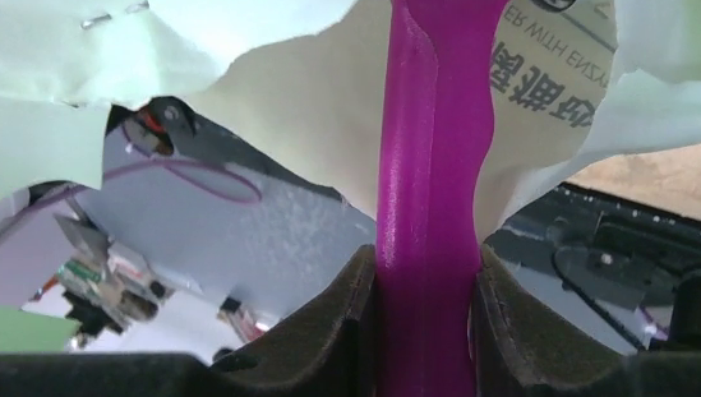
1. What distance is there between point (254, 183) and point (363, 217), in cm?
Approximately 13.6cm.
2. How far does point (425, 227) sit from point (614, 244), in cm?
Approximately 34.4cm.
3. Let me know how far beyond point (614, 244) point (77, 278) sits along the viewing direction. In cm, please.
Approximately 104.0cm.
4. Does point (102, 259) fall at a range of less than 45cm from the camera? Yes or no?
No.
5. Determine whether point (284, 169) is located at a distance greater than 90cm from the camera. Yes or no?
No.
